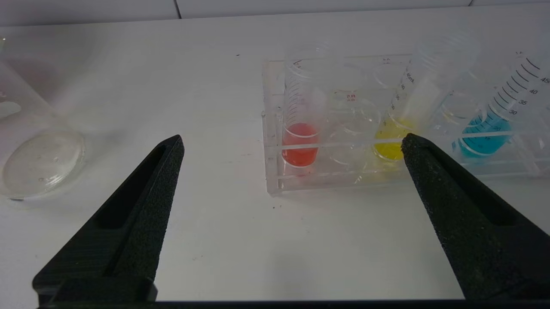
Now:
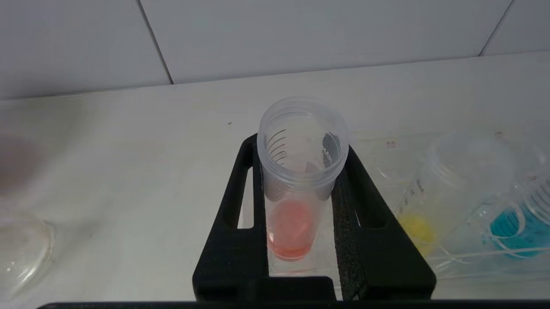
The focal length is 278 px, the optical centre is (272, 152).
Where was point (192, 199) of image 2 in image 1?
[208, 115]
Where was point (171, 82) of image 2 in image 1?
[179, 17]
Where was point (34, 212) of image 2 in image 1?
[61, 124]
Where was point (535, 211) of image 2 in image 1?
[496, 109]
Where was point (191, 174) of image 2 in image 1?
[205, 95]
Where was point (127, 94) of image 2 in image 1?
[136, 25]
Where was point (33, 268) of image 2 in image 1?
[69, 166]
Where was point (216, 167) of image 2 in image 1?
[228, 90]
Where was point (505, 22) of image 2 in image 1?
out of view
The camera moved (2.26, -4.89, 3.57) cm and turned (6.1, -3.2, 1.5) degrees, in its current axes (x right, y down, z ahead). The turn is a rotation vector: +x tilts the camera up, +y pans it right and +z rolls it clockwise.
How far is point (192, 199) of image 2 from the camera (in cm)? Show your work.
In image 1: (208, 115)
Lens distortion: small
Without the rotation = (208, 115) rotated by (-6.1, 3.2, -1.5) degrees = (224, 147)
Shift in y = 147 - 199 = -52 px
Pixels from centre = 147 - 152 = -5 px
Depth = (focal length * move down - pixels from centre * move ahead) / shift = (278 * (-4.89) - (-5) * 3.57) / (-52) = (-1359.42 - (-17.85)) / (-52) = -1341.57 / (-52) = 25.8 cm
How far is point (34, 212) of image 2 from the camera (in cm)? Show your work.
In image 1: (61, 124)
Lens distortion: small
Without the rotation = (61, 124) rotated by (-6.1, 3.2, -1.5) degrees = (85, 159)
Shift in y = 159 - 212 = -53 px
Pixels from centre = 159 - 152 = 7 px
Depth = (focal length * move down - pixels from centre * move ahead) / shift = (278 * (-4.89) - 7 * 3.57) / (-53) = (-1359.42 - 24.99) / (-53) = -1384.41 / (-53) = 26.1 cm
